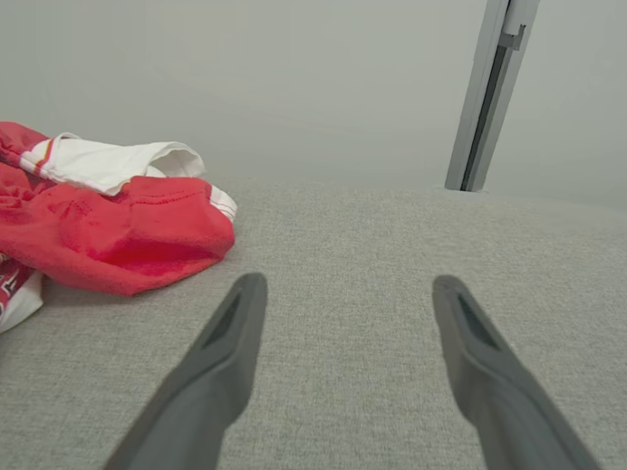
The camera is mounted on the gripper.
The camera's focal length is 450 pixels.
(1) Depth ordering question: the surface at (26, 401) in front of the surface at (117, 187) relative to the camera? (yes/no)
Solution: yes
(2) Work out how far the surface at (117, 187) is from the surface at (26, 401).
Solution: Measured point to point, the surface at (117, 187) and the surface at (26, 401) are 16.6 centimetres apart.
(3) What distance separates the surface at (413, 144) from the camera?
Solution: The range from the camera to the surface at (413, 144) is 71.6 centimetres.
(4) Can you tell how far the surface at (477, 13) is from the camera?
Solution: The surface at (477, 13) lies at roughly 62.0 centimetres from the camera.
